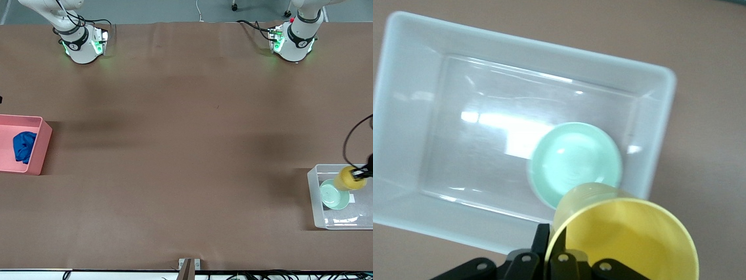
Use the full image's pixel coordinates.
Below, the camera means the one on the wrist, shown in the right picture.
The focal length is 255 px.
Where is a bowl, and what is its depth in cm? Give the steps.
Location: (575, 160)
Endpoints: (528, 177), (616, 145)
Size in the image = √((616 − 528)² + (177 − 145)²) = 94 px
Actual size ≈ 13.8 cm
Distance = focal length × actual size / size in the image = 255 × 13.8 / 94 = 37.4 cm
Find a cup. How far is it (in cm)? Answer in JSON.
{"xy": [630, 246], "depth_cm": 18.8}
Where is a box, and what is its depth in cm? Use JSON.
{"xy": [393, 117], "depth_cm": 31.2}
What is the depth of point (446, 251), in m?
0.393
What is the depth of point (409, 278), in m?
0.396
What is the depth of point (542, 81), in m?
0.374
